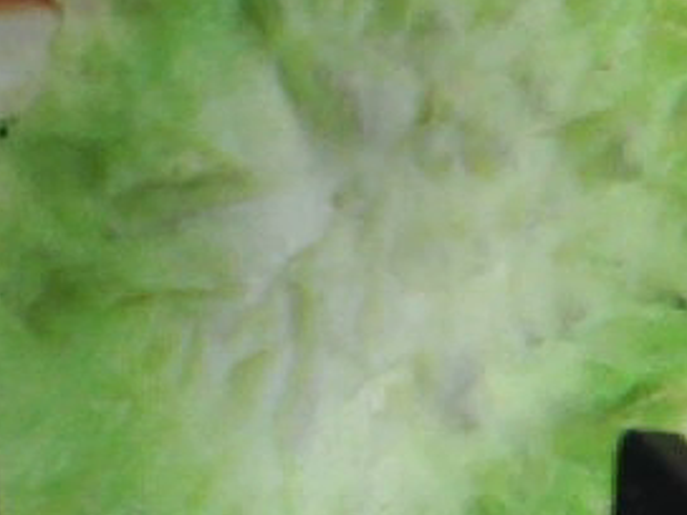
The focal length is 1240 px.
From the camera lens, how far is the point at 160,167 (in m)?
0.15

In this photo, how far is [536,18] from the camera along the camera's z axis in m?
0.17

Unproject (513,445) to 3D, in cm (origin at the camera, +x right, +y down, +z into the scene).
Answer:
(2.4, 2.7, 18.1)

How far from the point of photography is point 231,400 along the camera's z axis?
0.516 feet

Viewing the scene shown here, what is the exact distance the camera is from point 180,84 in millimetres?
146

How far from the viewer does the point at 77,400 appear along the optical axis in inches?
5.85

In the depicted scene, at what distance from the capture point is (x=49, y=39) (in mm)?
141

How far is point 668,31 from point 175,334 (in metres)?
0.08

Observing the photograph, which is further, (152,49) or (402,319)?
(402,319)

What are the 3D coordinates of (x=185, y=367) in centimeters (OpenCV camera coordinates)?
(-1.9, 1.3, 15.3)

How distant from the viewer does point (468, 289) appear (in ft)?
0.56

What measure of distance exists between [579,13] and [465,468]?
65 mm

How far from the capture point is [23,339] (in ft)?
0.48

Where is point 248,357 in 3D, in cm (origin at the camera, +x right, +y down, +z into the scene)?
(-1.2, 1.3, 15.7)

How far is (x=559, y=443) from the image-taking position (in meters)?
0.18

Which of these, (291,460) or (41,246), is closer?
(41,246)

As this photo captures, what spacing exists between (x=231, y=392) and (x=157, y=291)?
1.7cm

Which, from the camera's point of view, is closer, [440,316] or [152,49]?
[152,49]

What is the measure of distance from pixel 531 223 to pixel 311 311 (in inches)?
1.34

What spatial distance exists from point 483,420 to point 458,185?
0.114 ft

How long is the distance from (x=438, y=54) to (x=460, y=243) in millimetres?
26
